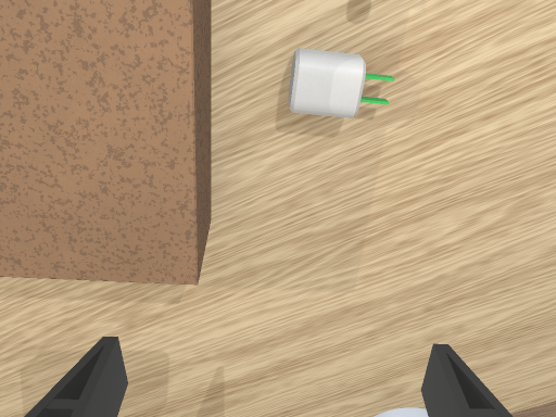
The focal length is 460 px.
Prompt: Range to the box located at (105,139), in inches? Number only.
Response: 7.9

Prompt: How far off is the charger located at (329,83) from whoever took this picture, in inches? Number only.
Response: 9.2

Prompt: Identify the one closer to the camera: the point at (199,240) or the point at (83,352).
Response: point at (199,240)

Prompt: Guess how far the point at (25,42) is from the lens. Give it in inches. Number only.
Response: 7.1

